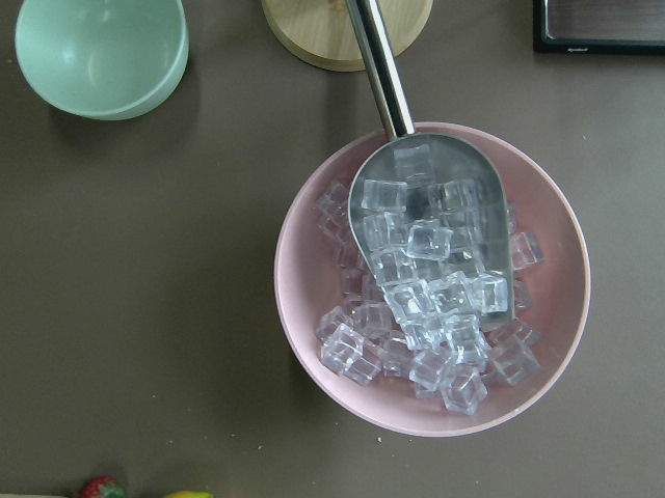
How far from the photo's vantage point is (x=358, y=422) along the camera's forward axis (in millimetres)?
395

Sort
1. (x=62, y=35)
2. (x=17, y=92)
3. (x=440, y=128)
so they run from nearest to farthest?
(x=440, y=128) < (x=62, y=35) < (x=17, y=92)

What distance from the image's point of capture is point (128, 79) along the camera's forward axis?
418 mm

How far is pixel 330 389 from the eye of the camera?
1.002ft

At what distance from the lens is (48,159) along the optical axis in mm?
423

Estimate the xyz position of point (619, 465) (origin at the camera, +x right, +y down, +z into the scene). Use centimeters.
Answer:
(23.0, 17.6, 38.5)

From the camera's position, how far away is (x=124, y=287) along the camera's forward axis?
0.411 m

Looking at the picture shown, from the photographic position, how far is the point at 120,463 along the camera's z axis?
39.8cm

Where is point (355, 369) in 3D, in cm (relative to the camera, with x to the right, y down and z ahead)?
(1.5, 8.6, 33.6)

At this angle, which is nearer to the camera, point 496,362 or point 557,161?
point 496,362

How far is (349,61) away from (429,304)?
0.224 meters

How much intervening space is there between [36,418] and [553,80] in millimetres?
525

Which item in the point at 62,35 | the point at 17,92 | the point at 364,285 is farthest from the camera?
the point at 17,92

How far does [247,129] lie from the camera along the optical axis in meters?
0.418

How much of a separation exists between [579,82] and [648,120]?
0.218ft

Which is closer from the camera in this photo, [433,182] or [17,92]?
[433,182]

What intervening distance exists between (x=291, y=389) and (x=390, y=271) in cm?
15.0

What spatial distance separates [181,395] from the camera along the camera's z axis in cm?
40.2

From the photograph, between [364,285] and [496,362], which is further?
[364,285]

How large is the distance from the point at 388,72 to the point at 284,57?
0.167 metres

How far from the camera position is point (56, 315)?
411mm

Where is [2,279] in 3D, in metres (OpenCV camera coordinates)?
(-0.287, 0.028, 0.415)

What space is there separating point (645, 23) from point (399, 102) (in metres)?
0.269
